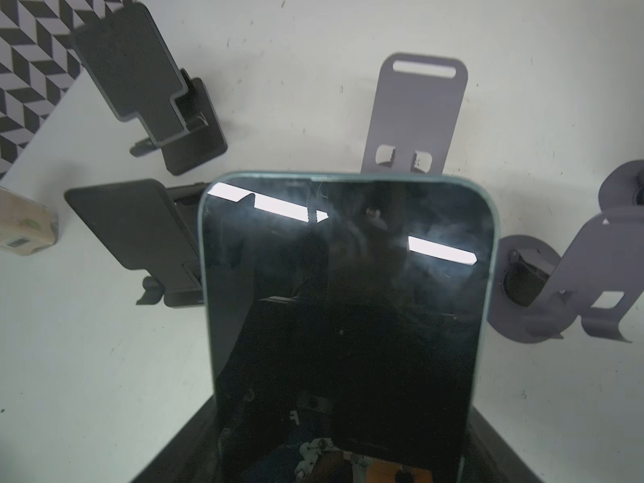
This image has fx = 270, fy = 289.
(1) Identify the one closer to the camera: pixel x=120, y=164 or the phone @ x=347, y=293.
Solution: phone @ x=347, y=293
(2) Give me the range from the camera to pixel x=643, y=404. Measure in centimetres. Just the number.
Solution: 18.1
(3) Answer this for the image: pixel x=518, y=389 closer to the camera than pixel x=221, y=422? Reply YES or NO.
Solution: NO
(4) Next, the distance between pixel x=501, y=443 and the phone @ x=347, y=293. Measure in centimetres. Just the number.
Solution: 5.0
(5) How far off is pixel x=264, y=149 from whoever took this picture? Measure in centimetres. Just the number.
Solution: 31.0
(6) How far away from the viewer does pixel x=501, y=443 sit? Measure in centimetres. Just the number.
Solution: 6.3
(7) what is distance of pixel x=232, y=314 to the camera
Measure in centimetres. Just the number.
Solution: 7.1
